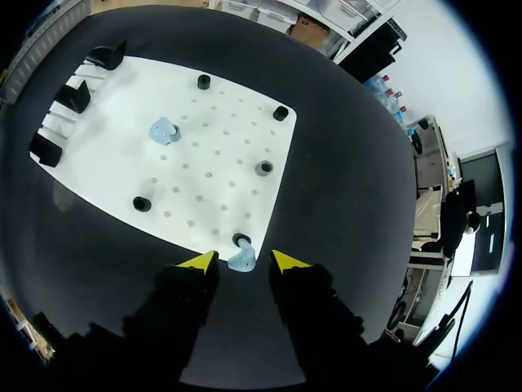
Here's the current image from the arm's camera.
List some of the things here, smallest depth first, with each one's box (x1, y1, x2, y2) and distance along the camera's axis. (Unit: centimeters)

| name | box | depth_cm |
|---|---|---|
| light blue plastic part | [149, 118, 181, 146] | 9.5 |
| light blue plastic part | [228, 238, 256, 272] | 9.9 |
| white pegboard | [38, 56, 297, 260] | 13.5 |
| plastic water bottle | [364, 75, 389, 93] | 102.5 |

